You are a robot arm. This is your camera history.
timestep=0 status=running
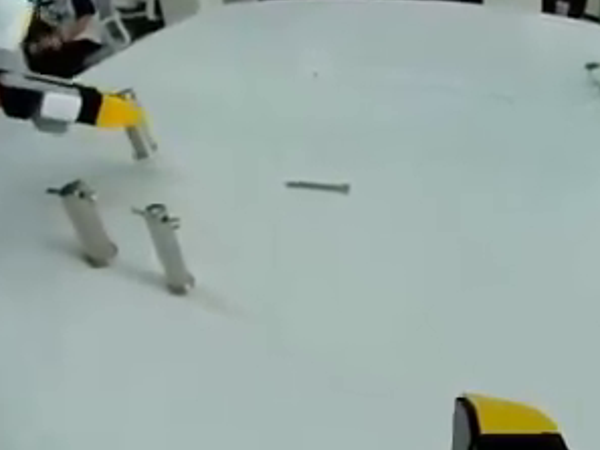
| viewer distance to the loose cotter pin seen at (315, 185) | 35.0 cm |
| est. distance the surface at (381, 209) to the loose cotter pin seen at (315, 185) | 6.0 cm |
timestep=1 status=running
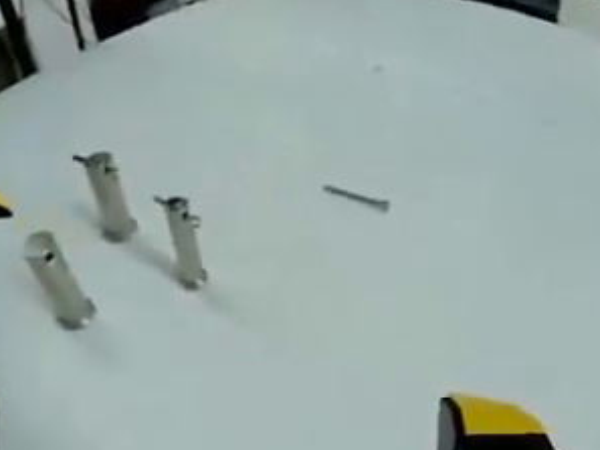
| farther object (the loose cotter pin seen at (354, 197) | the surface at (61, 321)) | the loose cotter pin seen at (354, 197) |
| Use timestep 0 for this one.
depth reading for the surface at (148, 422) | 19.4 cm |
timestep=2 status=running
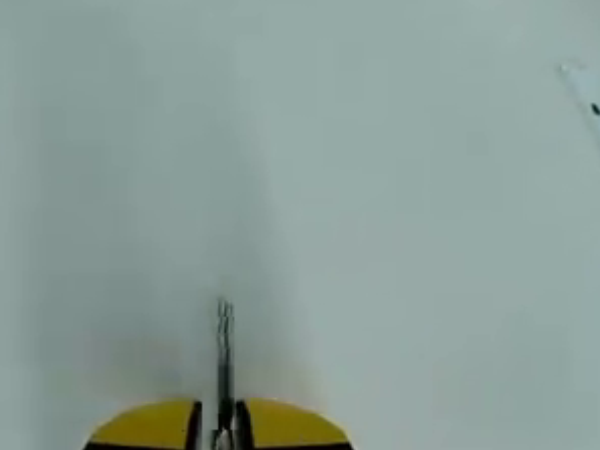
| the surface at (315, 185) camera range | 15.7 cm |
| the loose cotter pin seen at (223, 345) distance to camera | 12.8 cm |
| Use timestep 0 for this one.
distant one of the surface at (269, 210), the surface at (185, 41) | the surface at (185, 41) |
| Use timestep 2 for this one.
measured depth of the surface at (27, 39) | 15.1 cm |
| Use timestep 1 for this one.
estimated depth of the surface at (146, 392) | 20.3 cm |
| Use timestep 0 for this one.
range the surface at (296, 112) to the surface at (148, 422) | 36.1 cm |
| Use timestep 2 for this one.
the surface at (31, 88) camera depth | 14.3 cm |
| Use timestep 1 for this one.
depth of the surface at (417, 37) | 62.8 cm |
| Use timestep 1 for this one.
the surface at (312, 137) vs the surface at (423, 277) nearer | the surface at (423, 277) |
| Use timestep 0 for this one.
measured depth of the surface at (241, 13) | 96.5 cm |
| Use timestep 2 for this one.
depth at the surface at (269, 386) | 12.8 cm |
